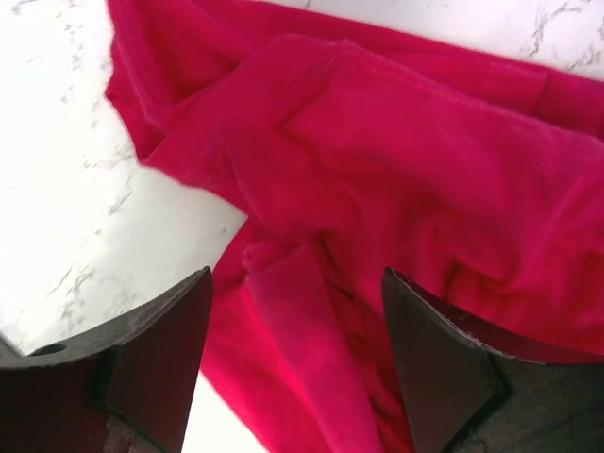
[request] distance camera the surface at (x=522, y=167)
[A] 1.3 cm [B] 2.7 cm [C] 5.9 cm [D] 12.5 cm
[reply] D
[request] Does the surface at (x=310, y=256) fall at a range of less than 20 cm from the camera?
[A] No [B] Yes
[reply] B
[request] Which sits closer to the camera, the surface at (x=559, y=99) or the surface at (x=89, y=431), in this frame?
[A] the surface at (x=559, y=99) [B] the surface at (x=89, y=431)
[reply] B
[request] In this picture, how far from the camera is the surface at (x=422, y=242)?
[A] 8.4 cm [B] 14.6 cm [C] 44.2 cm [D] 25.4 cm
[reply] B
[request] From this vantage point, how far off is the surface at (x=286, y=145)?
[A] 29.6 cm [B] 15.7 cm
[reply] B
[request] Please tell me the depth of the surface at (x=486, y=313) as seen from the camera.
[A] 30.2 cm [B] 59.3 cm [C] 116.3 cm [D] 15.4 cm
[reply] D
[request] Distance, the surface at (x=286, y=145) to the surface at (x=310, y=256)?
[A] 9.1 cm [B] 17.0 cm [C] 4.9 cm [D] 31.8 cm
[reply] C
